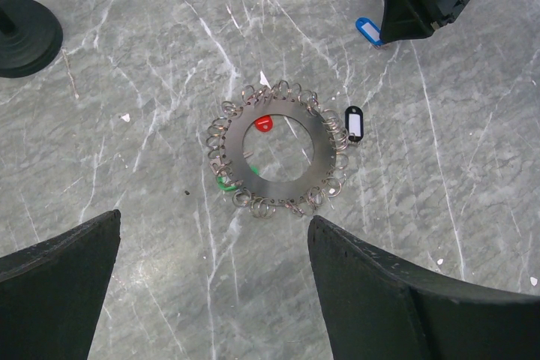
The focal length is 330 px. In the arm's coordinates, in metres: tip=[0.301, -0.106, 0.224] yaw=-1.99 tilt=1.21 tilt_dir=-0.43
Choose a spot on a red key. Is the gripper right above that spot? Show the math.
Red key: at (263, 124)
Where the gripper would land: (211, 260)
Offset right in the picture: about 0.059 m
Offset up in the picture: about 0.162 m
Picture right, in the arm's axes = (cos(yaw), sin(yaw)) = (cos(-1.99), sin(-1.99)) = (-0.407, -0.913)
Picture up, in the arm's axes = (-sin(yaw), cos(yaw)) = (0.913, -0.407)
Move = offset right * picture right + offset up * picture up = 0.059 * (-0.407, -0.913) + 0.162 * (0.913, -0.407) = (0.124, -0.120) m
Target = tip + move = (0.301, -0.106) + (0.124, -0.120) = (0.425, -0.226) m
Length of the move = sqrt(0.124^2 + (-0.120)^2) = 0.173 m
Lined up (within 0.02 m)? 0.173 >= 0.02, so no
